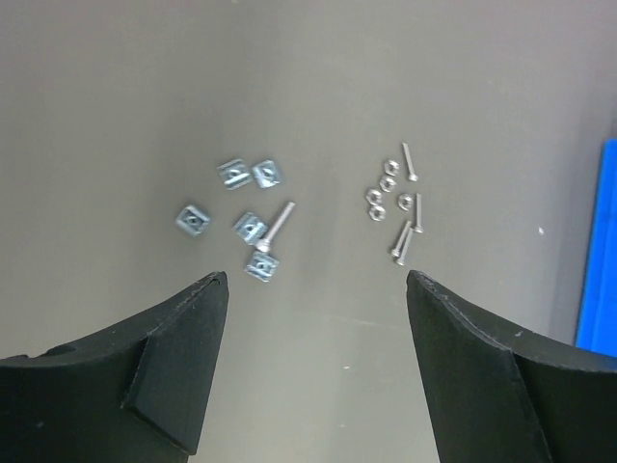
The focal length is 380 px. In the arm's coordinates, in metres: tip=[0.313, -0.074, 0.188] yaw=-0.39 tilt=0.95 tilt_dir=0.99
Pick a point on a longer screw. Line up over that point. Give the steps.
Longer screw: pixel (264, 243)
Where the gripper would land: (266, 266)
Offset right in the image: about -0.002 m
Offset up in the image: about 0.019 m
Image right, in the arm's axes = (cos(yaw), sin(yaw)) = (cos(-0.39), sin(-0.39)) = (0.925, -0.380)
Image up, in the arm's axes = (-sin(yaw), cos(yaw)) = (0.380, 0.925)
Move = offset right * image right + offset up * image up = -0.002 * (0.925, -0.380) + 0.019 * (0.380, 0.925) = (0.005, 0.018) m
Target = tip + move = (0.313, -0.074) + (0.005, 0.018) = (0.318, -0.056) m
Length of the move = sqrt(0.005^2 + 0.018^2) = 0.019 m
Already lined up (within 0.02 m)? 0.019 < 0.02, so yes
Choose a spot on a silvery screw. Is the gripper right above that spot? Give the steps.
Silvery screw: pixel (412, 177)
Where the gripper would land: (266, 266)
Offset right in the image: about 0.131 m
Offset up in the image: about 0.079 m
Image right, in the arm's axes = (cos(yaw), sin(yaw)) = (cos(-0.39), sin(-0.39)) = (0.925, -0.380)
Image up, in the arm's axes = (-sin(yaw), cos(yaw)) = (0.380, 0.925)
Move = offset right * image right + offset up * image up = 0.131 * (0.925, -0.380) + 0.079 * (0.380, 0.925) = (0.151, 0.023) m
Target = tip + move = (0.313, -0.074) + (0.151, 0.023) = (0.464, -0.051) m
Length of the move = sqrt(0.151^2 + 0.023^2) = 0.153 m
Lined up (within 0.02 m)? 0.153 >= 0.02, so no
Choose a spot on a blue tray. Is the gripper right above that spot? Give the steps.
Blue tray: pixel (596, 337)
Where the gripper would land: (266, 266)
Offset right in the image: about 0.322 m
Offset up in the image: about -0.074 m
Image right, in the arm's axes = (cos(yaw), sin(yaw)) = (cos(-0.39), sin(-0.39)) = (0.925, -0.380)
Image up, in the arm's axes = (-sin(yaw), cos(yaw)) = (0.380, 0.925)
Move = offset right * image right + offset up * image up = 0.322 * (0.925, -0.380) + (-0.074) * (0.380, 0.925) = (0.270, -0.191) m
Target = tip + move = (0.313, -0.074) + (0.270, -0.191) = (0.583, -0.265) m
Length of the move = sqrt(0.270^2 + (-0.191)^2) = 0.331 m
Lined up (within 0.02 m)? 0.331 >= 0.02, so no
